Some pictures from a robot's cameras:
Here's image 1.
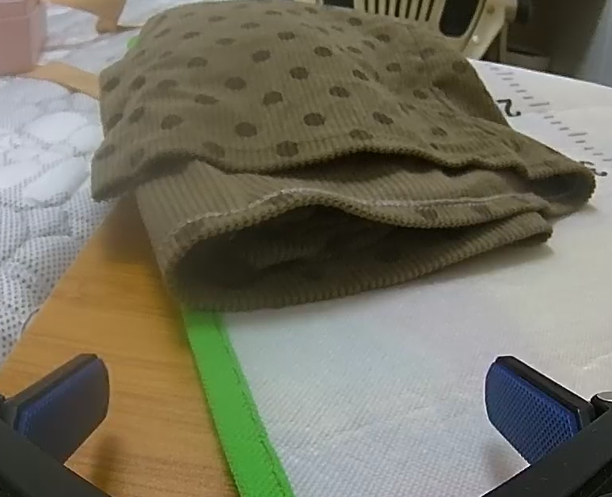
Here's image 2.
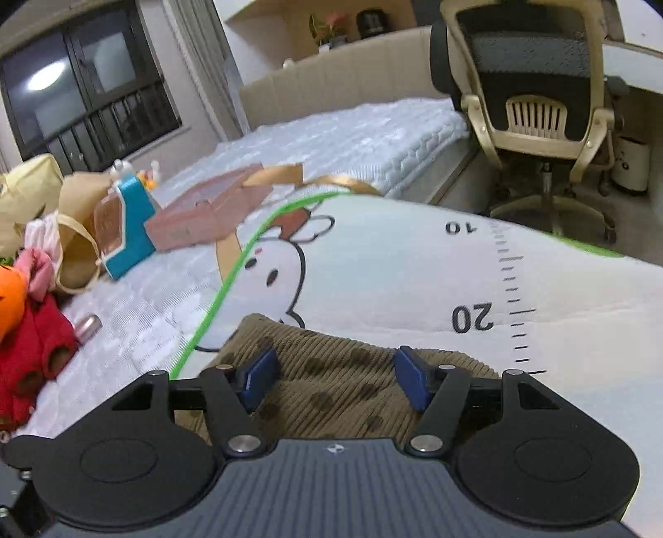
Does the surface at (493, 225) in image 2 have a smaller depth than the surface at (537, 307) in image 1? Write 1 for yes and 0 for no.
0

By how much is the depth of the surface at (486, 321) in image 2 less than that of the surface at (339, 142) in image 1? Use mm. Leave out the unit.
41

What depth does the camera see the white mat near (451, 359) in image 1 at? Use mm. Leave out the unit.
192

